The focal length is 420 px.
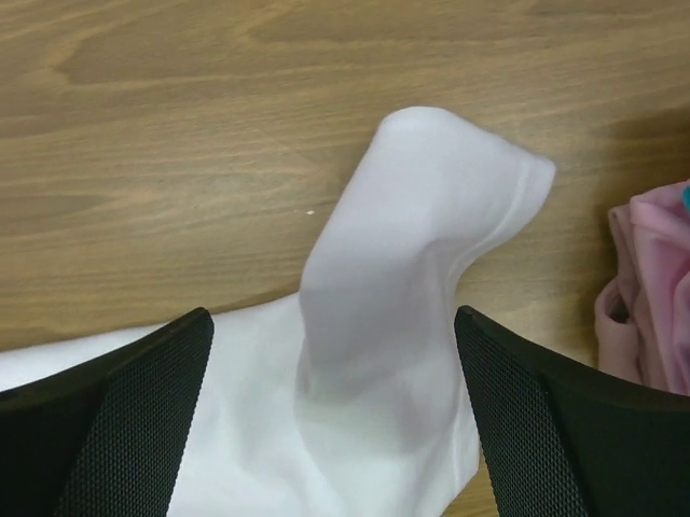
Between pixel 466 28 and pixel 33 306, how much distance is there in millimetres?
285

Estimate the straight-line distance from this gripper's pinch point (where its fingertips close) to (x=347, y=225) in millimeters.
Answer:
43

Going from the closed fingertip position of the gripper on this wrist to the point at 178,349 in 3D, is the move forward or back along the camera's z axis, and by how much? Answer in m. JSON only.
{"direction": "back", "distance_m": 0.029}

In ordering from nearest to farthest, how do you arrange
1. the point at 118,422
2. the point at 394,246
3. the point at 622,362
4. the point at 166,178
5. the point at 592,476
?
1. the point at 592,476
2. the point at 118,422
3. the point at 394,246
4. the point at 622,362
5. the point at 166,178

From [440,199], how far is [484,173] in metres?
0.023

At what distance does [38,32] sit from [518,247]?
0.901 feet

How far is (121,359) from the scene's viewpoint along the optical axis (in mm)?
98

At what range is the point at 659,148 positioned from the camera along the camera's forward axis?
19.6 centimetres

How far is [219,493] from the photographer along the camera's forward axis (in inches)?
9.86

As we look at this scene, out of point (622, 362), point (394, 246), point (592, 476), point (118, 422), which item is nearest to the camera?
point (592, 476)

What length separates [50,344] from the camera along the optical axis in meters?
0.252

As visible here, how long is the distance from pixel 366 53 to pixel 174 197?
125 millimetres

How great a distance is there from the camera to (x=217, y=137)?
0.220m

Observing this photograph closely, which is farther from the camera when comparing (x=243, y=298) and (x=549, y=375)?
(x=243, y=298)

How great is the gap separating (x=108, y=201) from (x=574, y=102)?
24.6cm

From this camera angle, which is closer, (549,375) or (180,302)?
(549,375)

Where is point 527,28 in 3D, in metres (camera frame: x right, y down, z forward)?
(0.083, -0.108, 0.194)

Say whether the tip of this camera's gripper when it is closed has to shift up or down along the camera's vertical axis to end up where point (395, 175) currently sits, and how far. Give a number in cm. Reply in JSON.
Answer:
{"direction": "up", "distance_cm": 5.5}

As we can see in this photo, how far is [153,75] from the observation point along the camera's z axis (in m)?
0.219

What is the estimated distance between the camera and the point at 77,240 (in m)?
0.240

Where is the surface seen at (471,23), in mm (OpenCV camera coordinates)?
(58, -111, 197)

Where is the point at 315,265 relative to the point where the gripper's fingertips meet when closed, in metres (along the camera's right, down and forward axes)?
(-0.008, -0.018, 0.030)

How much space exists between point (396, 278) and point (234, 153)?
0.111 meters

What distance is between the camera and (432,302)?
0.605 ft

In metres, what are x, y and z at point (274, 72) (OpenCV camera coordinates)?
(-0.037, -0.094, 0.211)

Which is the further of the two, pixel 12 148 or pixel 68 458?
pixel 12 148

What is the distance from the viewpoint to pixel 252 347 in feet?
0.760
